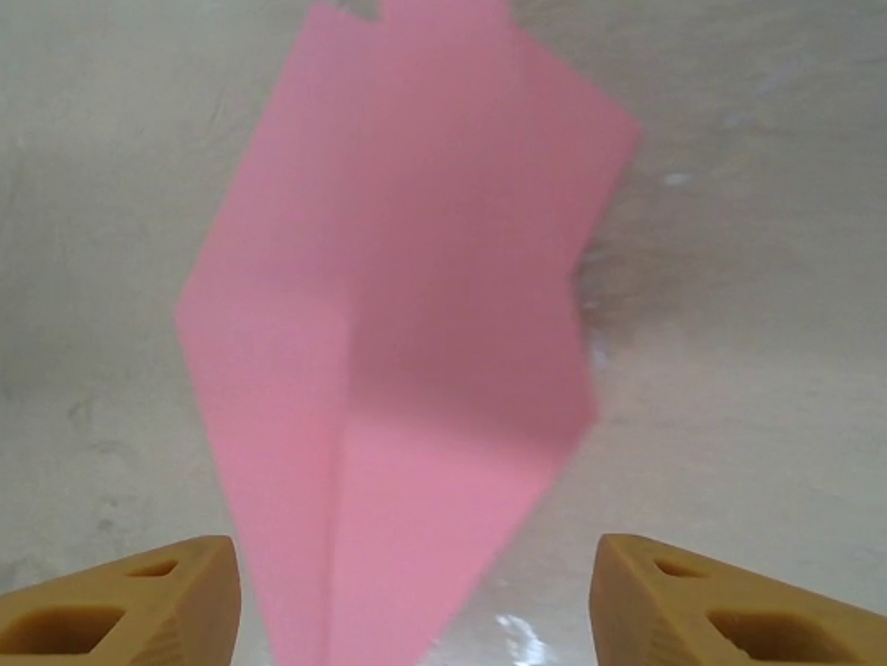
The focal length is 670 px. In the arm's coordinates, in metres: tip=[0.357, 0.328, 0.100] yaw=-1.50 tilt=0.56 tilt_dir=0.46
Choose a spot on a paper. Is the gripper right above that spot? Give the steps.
Paper: at (379, 330)
Spot straight below the gripper: (491, 468)
Offset right in the image ≈ -0.031 m
Offset up in the image ≈ 0.036 m
Image right, in the arm's axes = (cos(yaw), sin(yaw)) = (cos(-1.50), sin(-1.50)) = (0.071, -0.997)
Image up, in the arm's axes = (-sin(yaw), cos(yaw)) = (0.997, 0.071)
Move = offset right * image right + offset up * image up = -0.031 * (0.071, -0.997) + 0.036 * (0.997, 0.071) = (0.034, 0.033) m
Target = tip + move = (0.357, 0.328) + (0.034, 0.033) = (0.391, 0.361) m
Length of the move = sqrt(0.034^2 + 0.033^2) = 0.047 m
Lined up (within 0.02 m)? 0.047 >= 0.02, so no
